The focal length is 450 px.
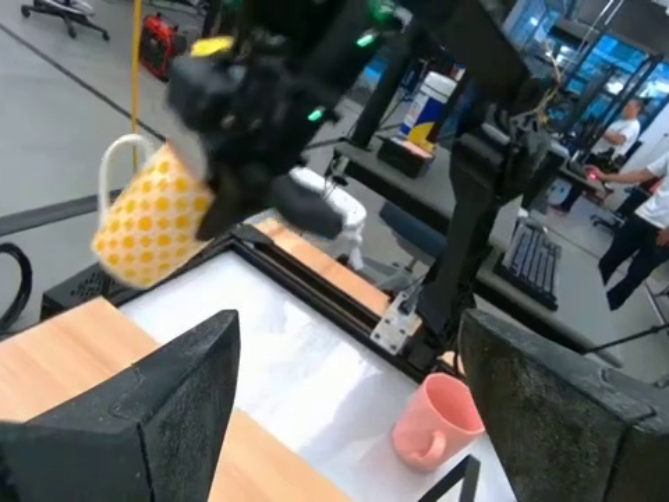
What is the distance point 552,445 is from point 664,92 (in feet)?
16.510

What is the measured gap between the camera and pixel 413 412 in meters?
0.570

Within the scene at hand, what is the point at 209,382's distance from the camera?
82mm

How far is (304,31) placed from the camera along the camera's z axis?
0.273 meters

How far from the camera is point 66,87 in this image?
3.021m

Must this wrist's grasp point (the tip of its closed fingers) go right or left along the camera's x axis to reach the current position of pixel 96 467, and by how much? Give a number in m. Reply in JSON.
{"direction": "left", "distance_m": 0.031}

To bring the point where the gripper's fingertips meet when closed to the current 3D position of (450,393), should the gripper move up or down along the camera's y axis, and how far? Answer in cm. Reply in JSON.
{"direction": "down", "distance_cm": 17.0}

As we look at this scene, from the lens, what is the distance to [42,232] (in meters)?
1.796

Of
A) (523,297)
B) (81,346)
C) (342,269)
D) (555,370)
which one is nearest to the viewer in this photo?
(555,370)

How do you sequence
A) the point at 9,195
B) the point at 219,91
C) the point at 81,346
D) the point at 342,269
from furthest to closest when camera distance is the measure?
the point at 9,195, the point at 342,269, the point at 81,346, the point at 219,91

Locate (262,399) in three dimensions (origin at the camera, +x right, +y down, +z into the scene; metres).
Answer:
(-0.092, 0.188, 0.566)

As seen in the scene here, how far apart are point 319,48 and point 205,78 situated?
0.074 m

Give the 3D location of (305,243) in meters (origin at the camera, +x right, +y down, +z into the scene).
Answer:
(-0.060, -0.015, 0.926)

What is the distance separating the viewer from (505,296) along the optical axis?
1058 millimetres

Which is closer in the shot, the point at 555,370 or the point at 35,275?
the point at 555,370

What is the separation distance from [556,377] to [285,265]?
2.459ft

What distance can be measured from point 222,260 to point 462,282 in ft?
1.296

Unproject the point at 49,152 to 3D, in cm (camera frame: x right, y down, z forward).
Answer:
(-150.2, -51.8, 229.6)

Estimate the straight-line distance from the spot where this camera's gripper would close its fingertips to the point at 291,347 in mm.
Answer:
578

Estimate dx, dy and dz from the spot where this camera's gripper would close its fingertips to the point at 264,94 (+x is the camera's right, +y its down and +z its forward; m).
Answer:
(-0.049, -0.117, 0.169)

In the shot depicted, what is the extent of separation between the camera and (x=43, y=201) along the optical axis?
197.1 cm

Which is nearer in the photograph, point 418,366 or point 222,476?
point 222,476

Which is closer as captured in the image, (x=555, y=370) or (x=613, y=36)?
(x=555, y=370)

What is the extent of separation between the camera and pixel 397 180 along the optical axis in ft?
3.706

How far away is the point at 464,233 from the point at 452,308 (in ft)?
0.447

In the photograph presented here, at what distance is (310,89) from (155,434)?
0.263m

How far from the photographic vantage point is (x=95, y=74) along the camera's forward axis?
10.848ft
